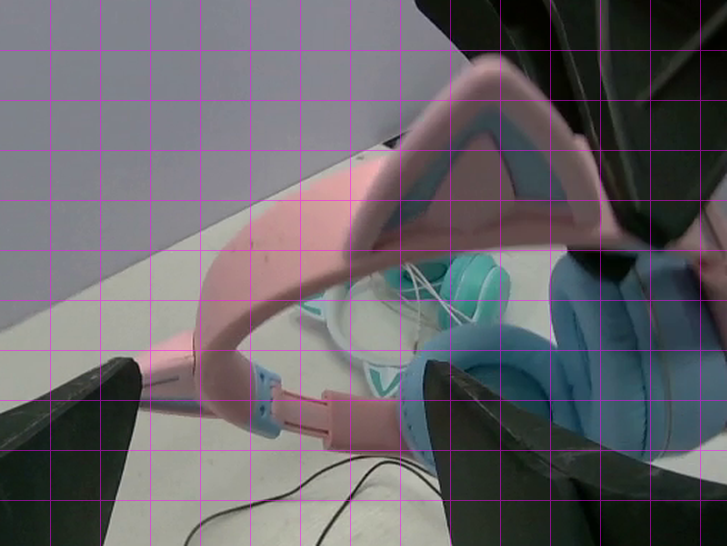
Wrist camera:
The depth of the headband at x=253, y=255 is 145 mm.
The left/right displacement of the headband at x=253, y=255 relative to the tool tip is 7 mm to the left.
